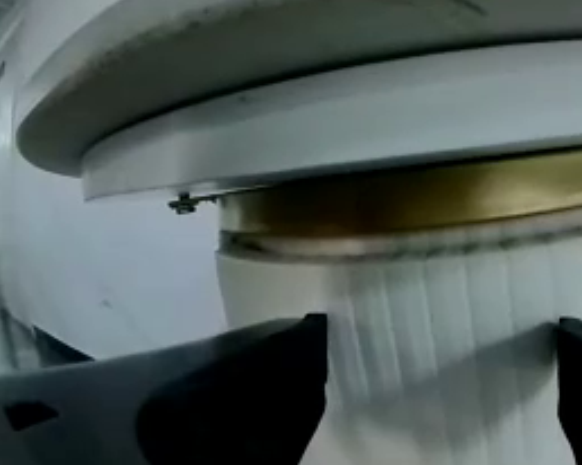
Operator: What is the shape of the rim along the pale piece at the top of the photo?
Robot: Curved, like part of a circle
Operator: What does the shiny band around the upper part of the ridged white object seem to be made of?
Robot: Gold-coloured metal
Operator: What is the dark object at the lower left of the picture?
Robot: It appears to be one of the gripper's own fingers, with a black tip.
Operator: I need the actual distance from the spot at 188,233 to the spot at 452,341, not the on-screen one. I need it in cm. No need to be exact. Return JSON.
Robot: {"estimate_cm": 99}
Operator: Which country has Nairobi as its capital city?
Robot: Kenya
